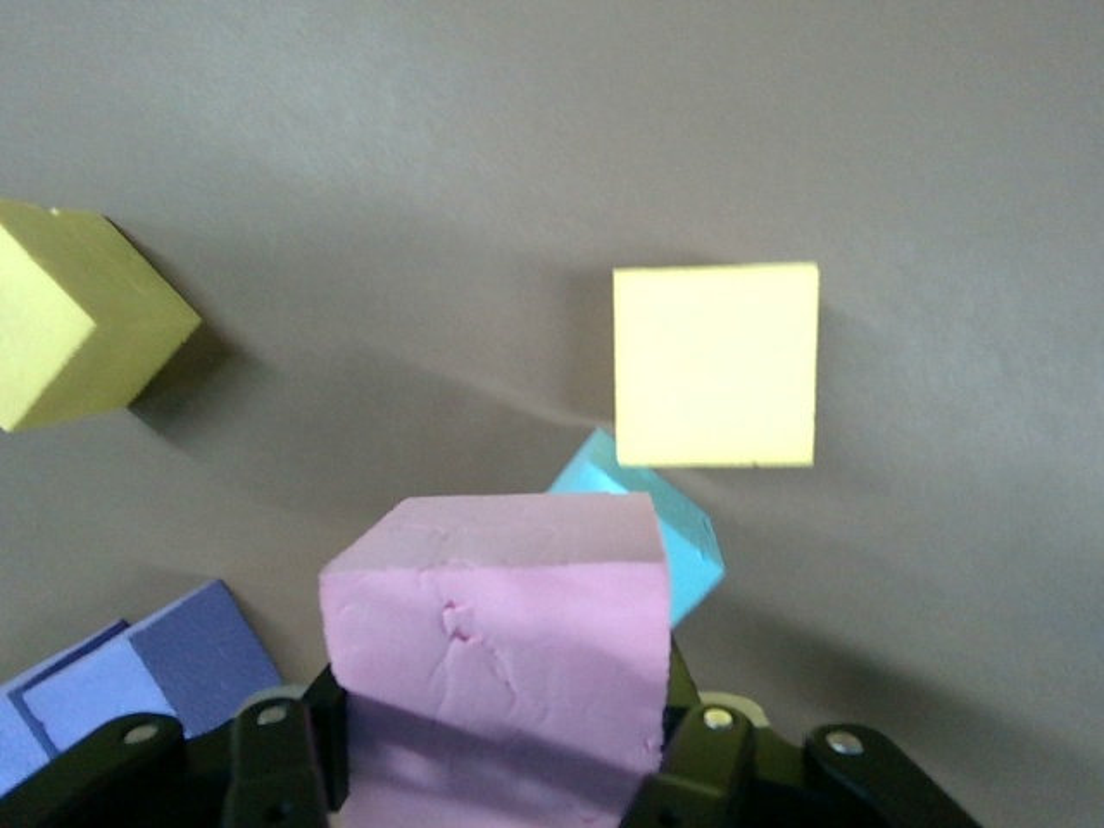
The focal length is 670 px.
Which of these two is further from the camera: the purple cube, the yellow block at <715, 363>?
A: the purple cube
B: the yellow block
A

Check which of the pink block at <494, 640> and the light blue block at <683, 535> is farther from the camera.
A: the pink block
B: the light blue block
B

How wide is the yellow block at <715, 363>, for grasping purposes?
A: 16.2 cm
B: 6.0 cm
C: 9.9 cm
D: 26.7 cm
B

